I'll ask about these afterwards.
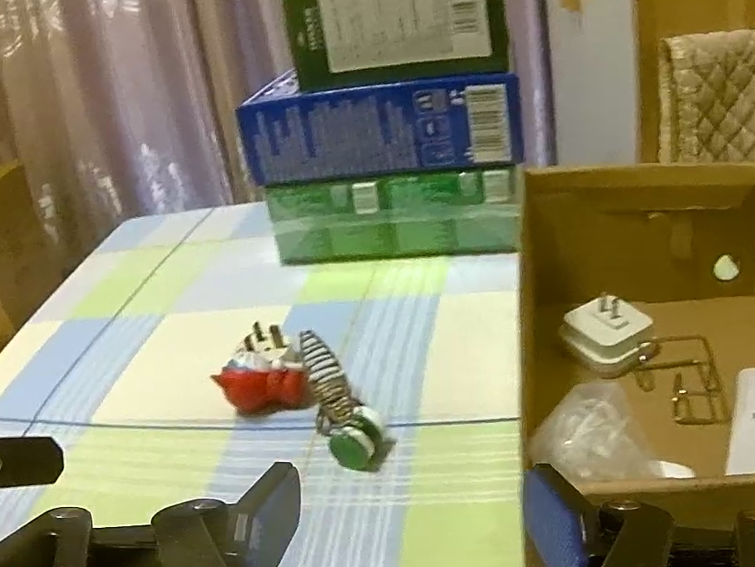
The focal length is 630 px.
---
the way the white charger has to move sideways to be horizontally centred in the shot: left.
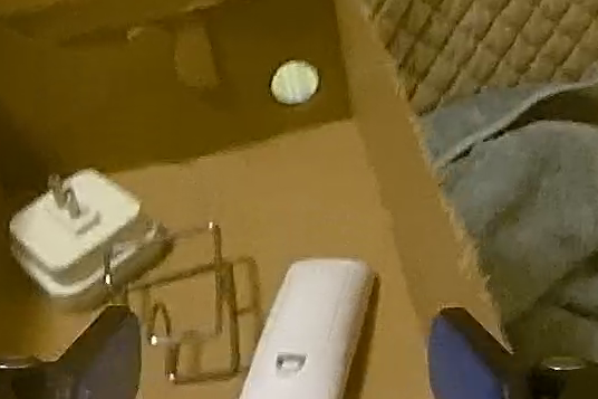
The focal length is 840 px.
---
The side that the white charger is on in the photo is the left.
